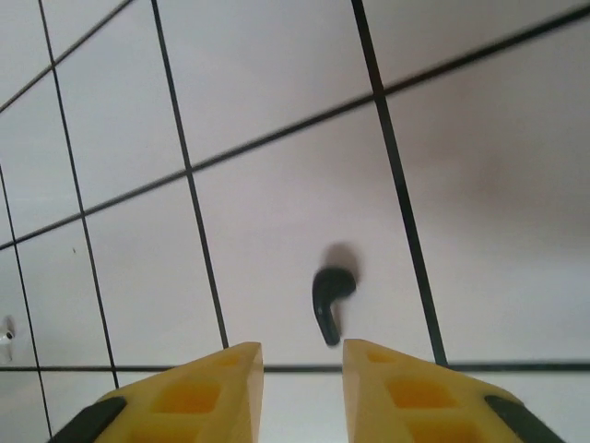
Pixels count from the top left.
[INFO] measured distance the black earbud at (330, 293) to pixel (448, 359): 1.8 inches
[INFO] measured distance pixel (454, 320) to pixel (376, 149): 2.6 inches
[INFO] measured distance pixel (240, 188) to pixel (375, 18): 3.4 inches
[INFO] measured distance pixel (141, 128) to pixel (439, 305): 6.7 inches
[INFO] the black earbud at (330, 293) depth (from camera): 5.5 inches
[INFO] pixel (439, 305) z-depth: 5.0 inches
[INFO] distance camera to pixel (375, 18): 5.1 inches
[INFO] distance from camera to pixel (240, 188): 6.5 inches
